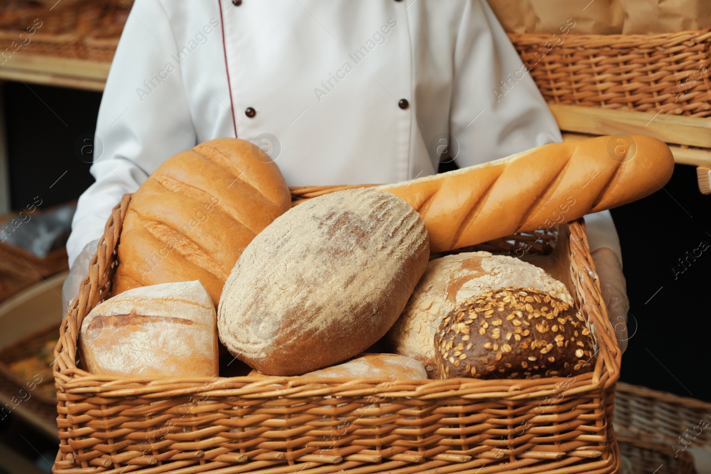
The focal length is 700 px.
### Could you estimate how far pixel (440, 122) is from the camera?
78.9 cm

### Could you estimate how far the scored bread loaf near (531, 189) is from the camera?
61.9 cm

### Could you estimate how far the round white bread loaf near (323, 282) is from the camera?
51.8 cm

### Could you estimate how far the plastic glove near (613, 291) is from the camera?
60.9 cm

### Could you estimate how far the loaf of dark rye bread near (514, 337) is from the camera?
48.1 cm

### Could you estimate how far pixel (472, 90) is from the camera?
76.7 cm

